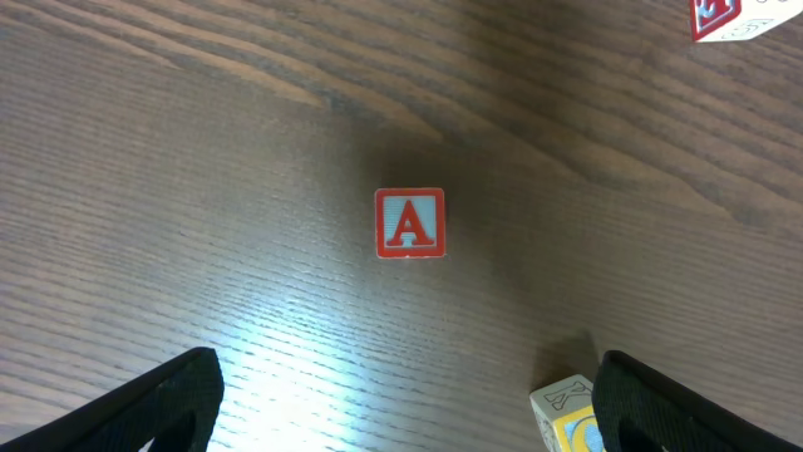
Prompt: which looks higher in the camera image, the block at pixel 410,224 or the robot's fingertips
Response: The block at pixel 410,224

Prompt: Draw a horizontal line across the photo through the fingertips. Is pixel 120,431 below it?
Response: Yes

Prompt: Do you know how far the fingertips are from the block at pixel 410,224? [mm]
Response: Around 87 millimeters

